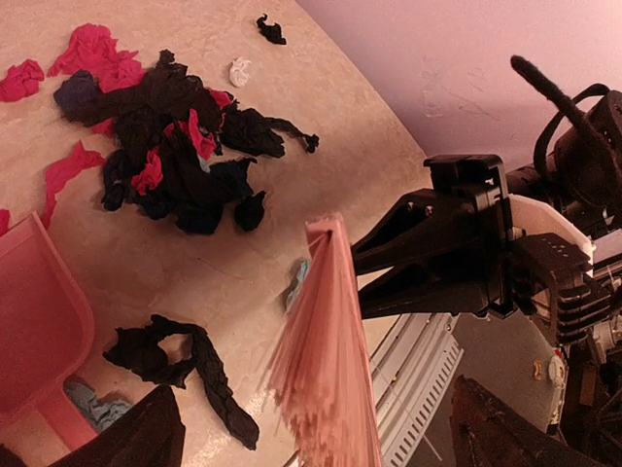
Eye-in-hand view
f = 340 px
Operator: How far ahead of the fingertips, along the gripper's axis, is the dustpan?
Robot: 8.5 cm
Operator: What does the arm have to do, in the gripper's frame, to bring its fingertips to the white scrap?
Robot: left by 9.8 cm, up by 10.0 cm and forward by 41.9 cm
Operator: Does aligning the hand with the dustpan involve moving right?
Robot: no
